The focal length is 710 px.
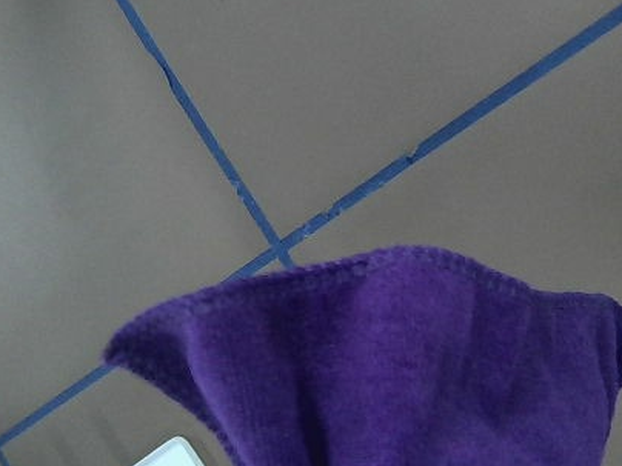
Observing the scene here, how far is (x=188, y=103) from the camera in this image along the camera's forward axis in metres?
0.576

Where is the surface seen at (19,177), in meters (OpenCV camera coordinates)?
(-0.272, -0.052, 0.663)

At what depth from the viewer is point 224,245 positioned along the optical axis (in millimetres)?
582

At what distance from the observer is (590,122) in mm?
456

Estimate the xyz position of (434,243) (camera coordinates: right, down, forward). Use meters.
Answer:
(0.089, 0.008, 0.510)

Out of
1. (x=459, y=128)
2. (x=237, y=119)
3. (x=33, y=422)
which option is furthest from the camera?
(x=33, y=422)

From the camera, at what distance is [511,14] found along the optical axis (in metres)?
0.467

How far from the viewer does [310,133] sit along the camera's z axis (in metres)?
0.537

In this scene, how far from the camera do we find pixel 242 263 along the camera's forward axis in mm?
578

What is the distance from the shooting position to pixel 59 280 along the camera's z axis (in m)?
0.660

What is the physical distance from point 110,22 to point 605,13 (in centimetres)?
38.6

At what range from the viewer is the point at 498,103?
0.478m

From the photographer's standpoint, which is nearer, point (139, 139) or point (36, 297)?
point (139, 139)

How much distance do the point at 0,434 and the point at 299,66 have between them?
0.488 meters

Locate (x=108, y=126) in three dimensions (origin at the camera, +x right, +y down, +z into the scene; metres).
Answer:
(-0.175, -0.092, 0.613)

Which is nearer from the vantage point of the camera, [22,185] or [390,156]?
[390,156]

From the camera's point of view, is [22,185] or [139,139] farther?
[22,185]

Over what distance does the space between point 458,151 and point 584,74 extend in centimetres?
9.3

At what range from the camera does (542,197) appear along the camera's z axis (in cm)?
47.4

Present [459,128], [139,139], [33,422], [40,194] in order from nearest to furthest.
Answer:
[459,128] → [139,139] → [40,194] → [33,422]

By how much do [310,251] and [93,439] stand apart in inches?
11.73

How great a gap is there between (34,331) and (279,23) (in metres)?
0.379

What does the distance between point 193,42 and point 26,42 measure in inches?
6.92
